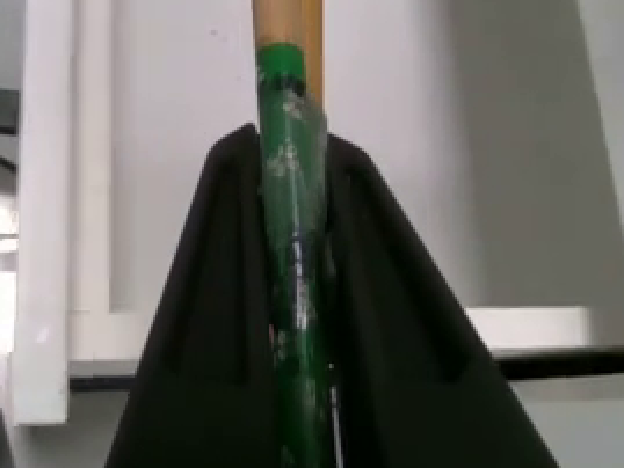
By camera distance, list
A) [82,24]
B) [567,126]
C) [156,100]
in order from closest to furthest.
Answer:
[82,24]
[156,100]
[567,126]

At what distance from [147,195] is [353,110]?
14.7 cm

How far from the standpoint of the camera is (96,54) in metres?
0.308

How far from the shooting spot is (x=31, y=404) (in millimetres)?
239

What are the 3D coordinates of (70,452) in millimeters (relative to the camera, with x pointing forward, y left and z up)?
(508, 164, -148)

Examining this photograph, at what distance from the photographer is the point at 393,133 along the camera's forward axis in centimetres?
49.9

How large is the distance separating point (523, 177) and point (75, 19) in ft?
1.103

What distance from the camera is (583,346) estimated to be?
361 mm

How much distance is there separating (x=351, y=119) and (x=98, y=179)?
231 mm

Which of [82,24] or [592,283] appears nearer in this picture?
[82,24]

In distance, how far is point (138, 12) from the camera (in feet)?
1.524

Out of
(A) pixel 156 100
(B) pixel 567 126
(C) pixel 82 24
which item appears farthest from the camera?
(B) pixel 567 126

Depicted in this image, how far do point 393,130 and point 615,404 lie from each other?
224 mm

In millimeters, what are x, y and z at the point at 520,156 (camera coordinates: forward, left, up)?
(527, -139, 53)

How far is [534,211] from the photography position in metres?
0.521

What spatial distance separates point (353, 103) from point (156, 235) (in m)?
0.157

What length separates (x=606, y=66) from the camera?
0.347 metres

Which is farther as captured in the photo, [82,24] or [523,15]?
[523,15]

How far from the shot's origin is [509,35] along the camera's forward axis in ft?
1.795

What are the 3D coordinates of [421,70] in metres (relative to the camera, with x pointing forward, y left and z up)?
(0.518, -0.072, 0.111)

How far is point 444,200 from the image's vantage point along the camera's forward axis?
500mm

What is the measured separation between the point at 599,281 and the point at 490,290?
8.3 centimetres
